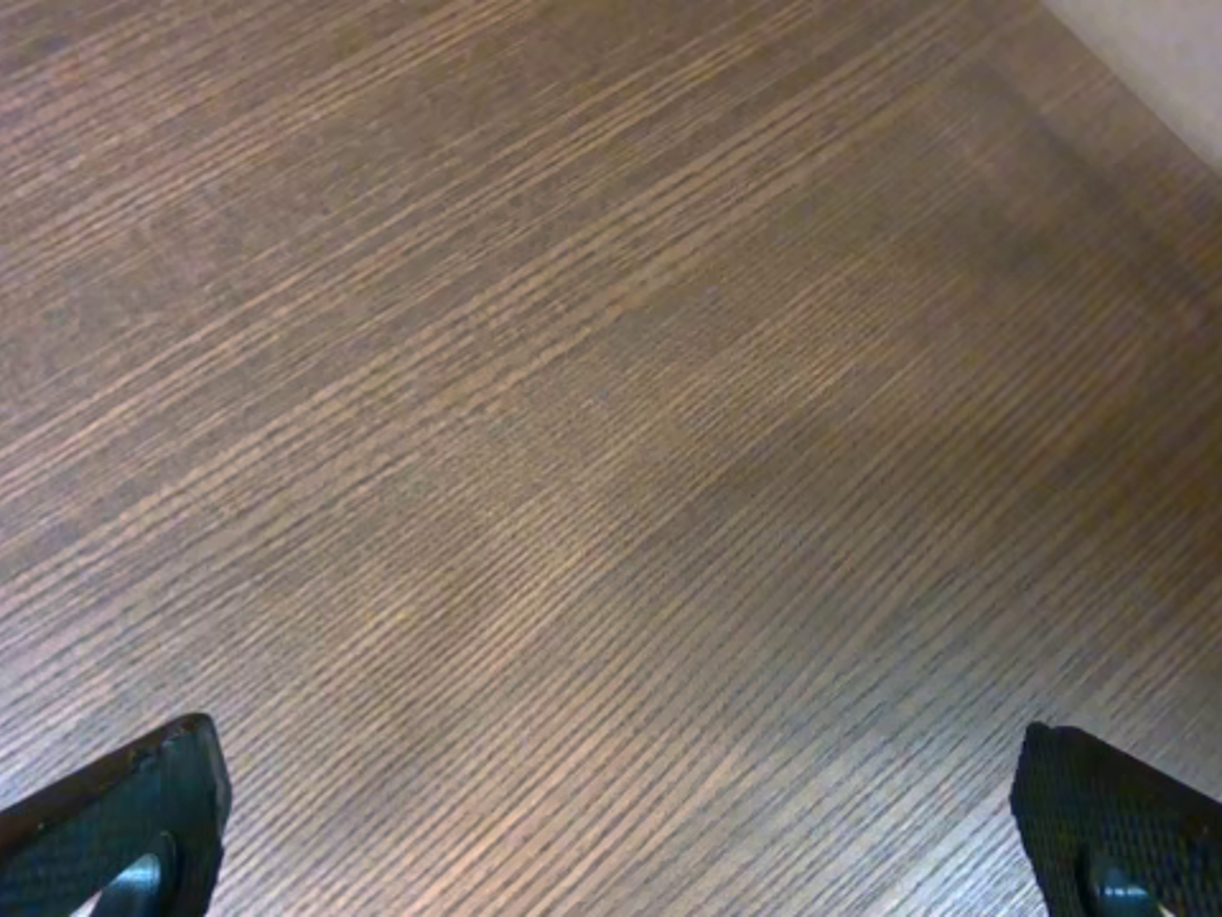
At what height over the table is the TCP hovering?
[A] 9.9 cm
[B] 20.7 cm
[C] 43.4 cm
A
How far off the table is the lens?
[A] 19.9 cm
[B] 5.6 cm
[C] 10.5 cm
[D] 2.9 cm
A
